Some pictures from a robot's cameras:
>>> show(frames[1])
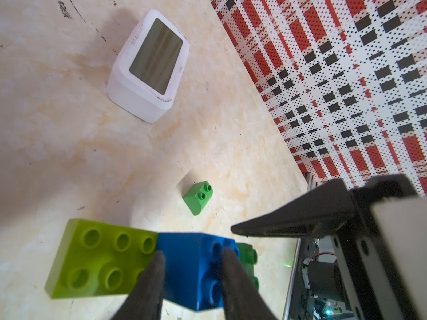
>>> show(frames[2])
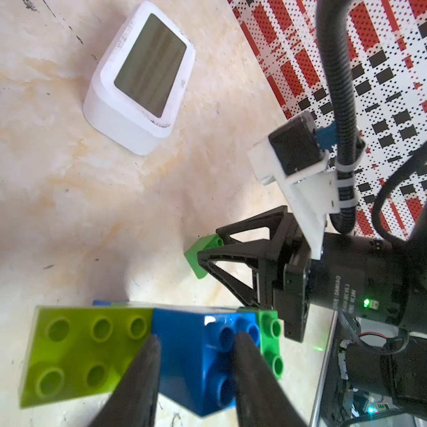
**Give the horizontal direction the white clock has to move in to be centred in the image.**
right

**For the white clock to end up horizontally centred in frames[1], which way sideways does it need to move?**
right

